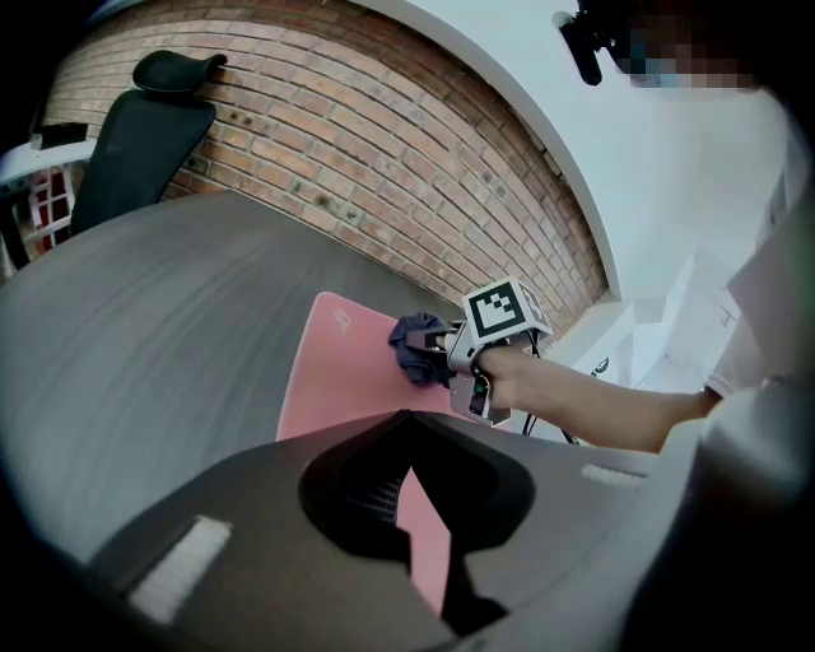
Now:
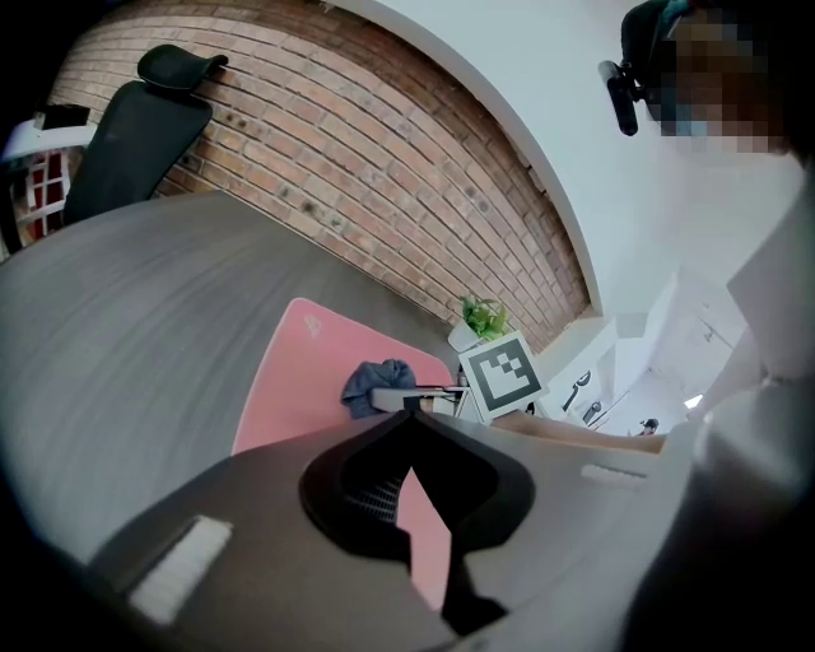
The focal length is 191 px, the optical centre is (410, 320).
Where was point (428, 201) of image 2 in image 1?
[445, 189]
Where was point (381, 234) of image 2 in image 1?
[398, 225]
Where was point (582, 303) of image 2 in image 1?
[600, 288]
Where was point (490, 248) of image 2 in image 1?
[509, 234]
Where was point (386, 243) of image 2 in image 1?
[404, 233]
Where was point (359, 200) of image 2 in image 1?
[374, 190]
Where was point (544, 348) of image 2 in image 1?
[563, 335]
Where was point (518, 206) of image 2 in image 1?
[535, 190]
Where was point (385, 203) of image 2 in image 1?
[401, 192]
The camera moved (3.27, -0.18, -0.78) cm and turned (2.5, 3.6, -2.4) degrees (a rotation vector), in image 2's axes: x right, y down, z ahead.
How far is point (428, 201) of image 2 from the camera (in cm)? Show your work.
Same point in image 1: (445, 189)
Lens distortion: too large to triangulate
Estimated depth ≈ 56.1 cm
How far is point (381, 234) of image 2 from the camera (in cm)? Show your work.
Same point in image 1: (398, 225)
Lens distortion: small
Without the rotation = (398, 225) rotated by (-2.5, -3.6, 2.4) degrees = (390, 234)
Shift in x = 390 − 381 = 9 px, too small to triangulate
Estimated depth ≈ 59.4 cm
